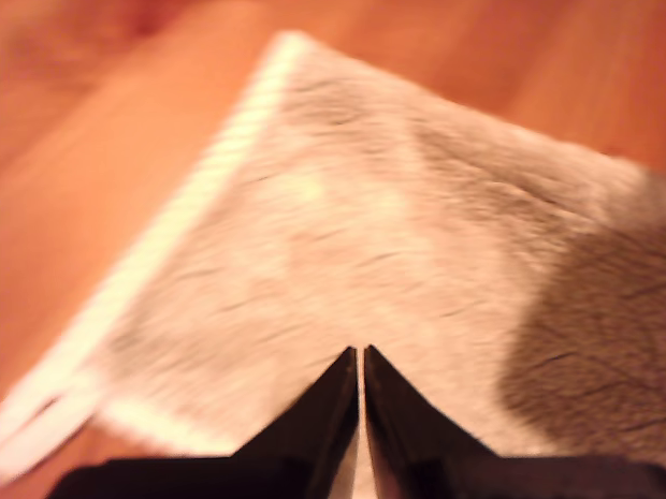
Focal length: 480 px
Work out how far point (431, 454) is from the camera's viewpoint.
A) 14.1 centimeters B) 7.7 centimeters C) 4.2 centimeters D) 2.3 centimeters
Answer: B) 7.7 centimeters
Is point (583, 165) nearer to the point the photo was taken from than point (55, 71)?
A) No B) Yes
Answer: A) No
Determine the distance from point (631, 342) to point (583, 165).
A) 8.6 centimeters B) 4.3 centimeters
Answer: A) 8.6 centimeters
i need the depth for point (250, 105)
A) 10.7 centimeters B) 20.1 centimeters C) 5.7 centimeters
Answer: B) 20.1 centimeters
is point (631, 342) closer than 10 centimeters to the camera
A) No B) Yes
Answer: A) No
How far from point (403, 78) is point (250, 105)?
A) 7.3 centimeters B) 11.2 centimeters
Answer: A) 7.3 centimeters
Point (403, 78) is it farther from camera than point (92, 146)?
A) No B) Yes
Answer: B) Yes
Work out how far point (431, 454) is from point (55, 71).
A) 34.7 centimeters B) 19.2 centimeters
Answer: B) 19.2 centimeters
